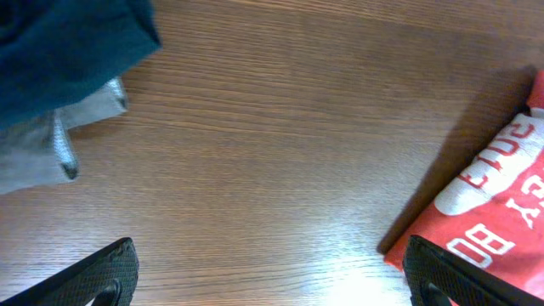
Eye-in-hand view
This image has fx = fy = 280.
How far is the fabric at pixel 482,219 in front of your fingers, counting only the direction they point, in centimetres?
The fabric at pixel 482,219: 14.0 cm.
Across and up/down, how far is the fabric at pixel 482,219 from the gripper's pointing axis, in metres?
Aligning the claw with the fabric at pixel 482,219 in the tool frame takes 0.204 m right and 0.102 m down.
